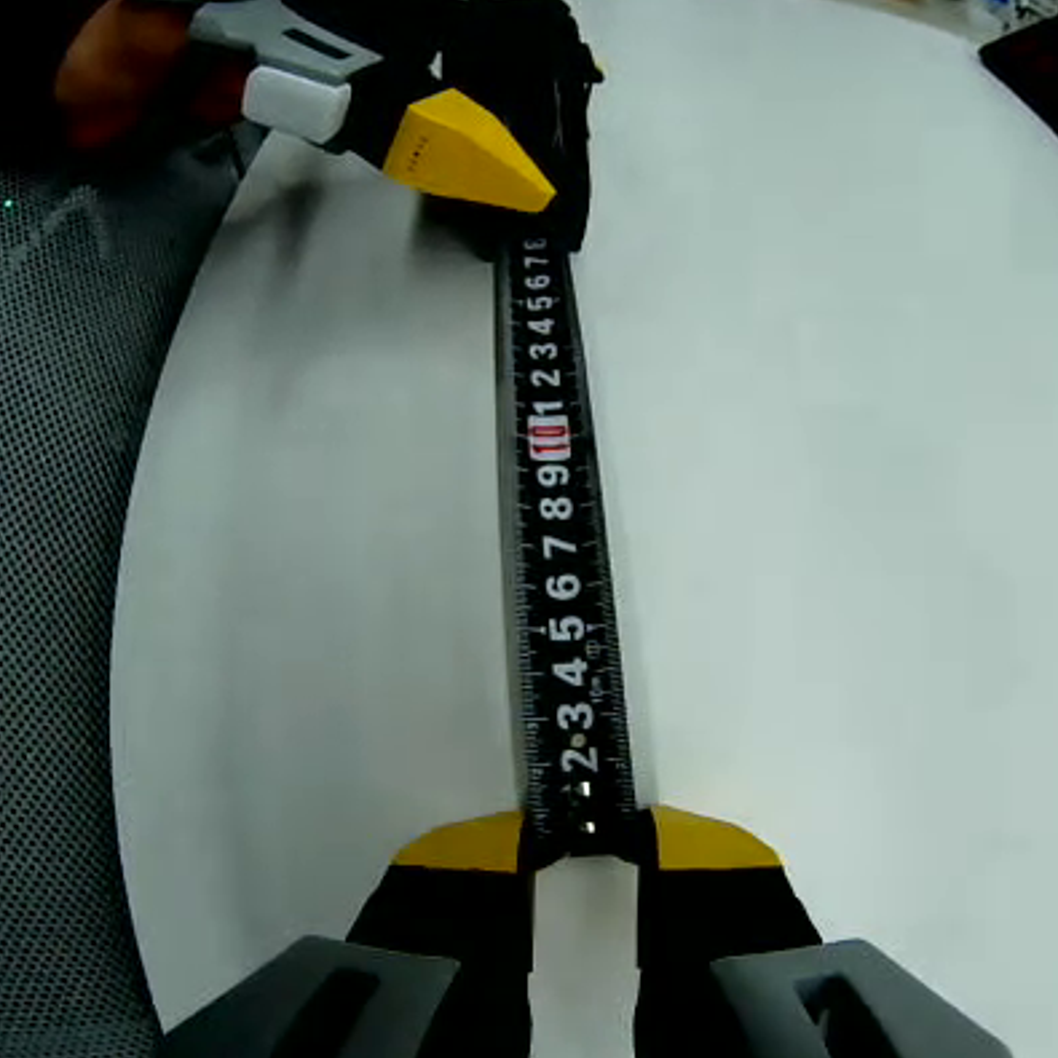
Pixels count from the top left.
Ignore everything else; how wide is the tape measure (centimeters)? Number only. 2.2
